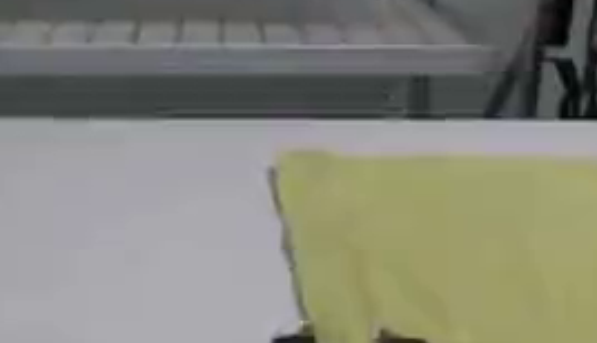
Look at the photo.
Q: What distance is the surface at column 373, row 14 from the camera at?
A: 116.9cm.
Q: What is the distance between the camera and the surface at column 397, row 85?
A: 133.6cm.
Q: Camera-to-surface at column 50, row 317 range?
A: 30.6cm.
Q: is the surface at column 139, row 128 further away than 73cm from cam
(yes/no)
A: No.
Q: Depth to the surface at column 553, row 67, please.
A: 124.0cm.
